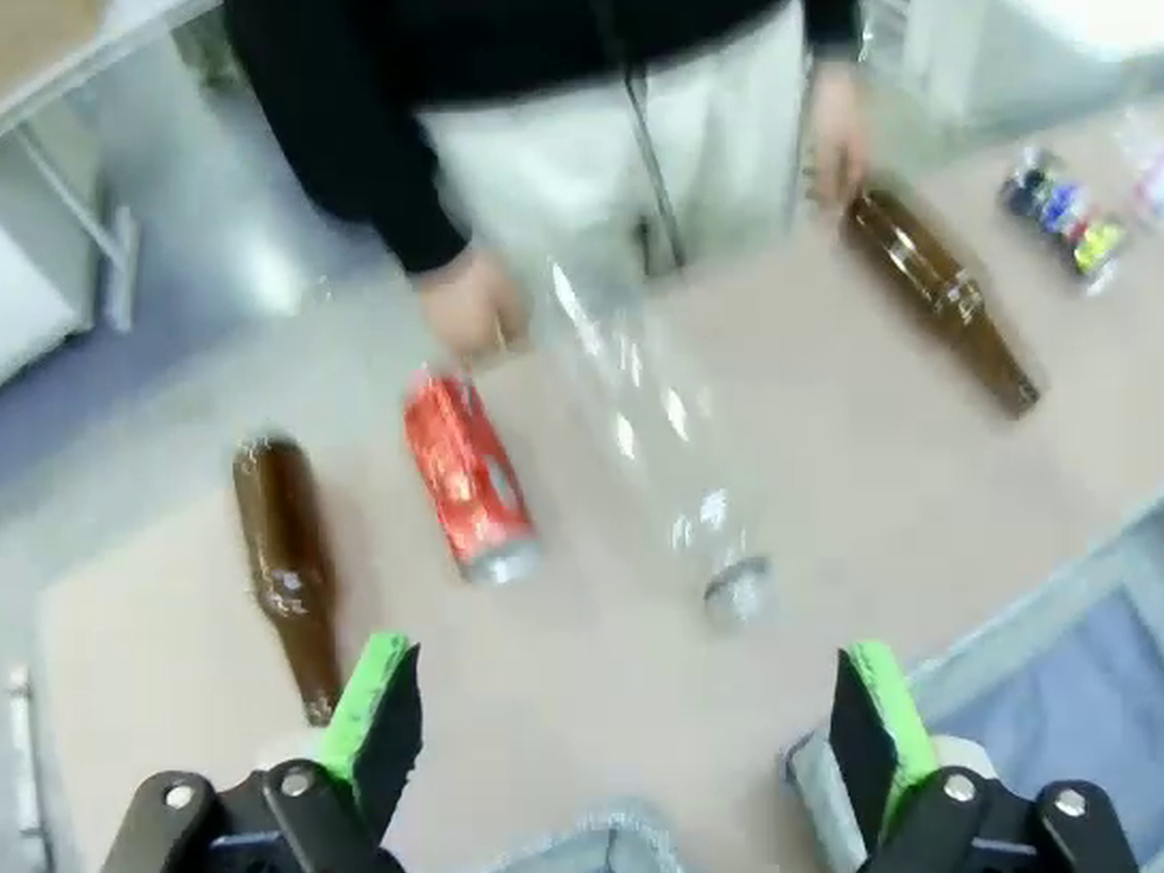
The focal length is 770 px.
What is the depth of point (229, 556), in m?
0.518
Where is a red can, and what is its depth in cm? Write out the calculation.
Location: (466, 477)
Edge pixels: (424, 369), (509, 576)
Span in pixels = sqrt((509 - 424)^2 + (576 - 369)^2) = 224 px
Actual span: about 14.5 cm
Distance = focal length * actual span / span in pixels = 770 * 14.5 / 224 = 49.8 cm
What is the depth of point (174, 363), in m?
1.856
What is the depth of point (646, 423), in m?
0.509
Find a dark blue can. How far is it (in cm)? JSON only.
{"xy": [1058, 210], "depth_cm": 49.5}
